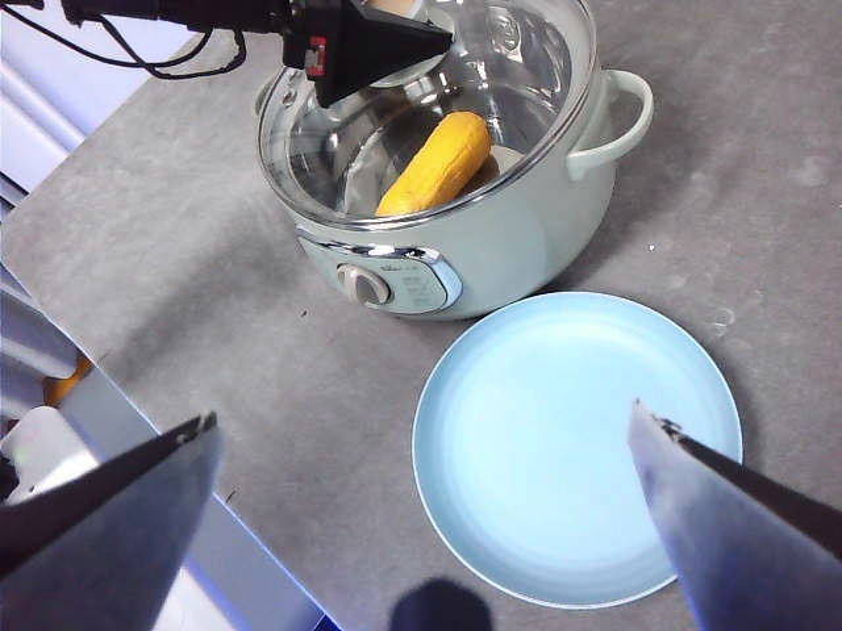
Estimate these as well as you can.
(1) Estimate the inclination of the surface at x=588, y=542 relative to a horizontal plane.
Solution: 0°
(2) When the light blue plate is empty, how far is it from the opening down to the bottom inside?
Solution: 17mm
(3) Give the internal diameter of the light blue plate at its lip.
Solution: 188mm
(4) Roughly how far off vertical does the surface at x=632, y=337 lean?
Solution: 62°
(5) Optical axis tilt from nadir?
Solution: 35°
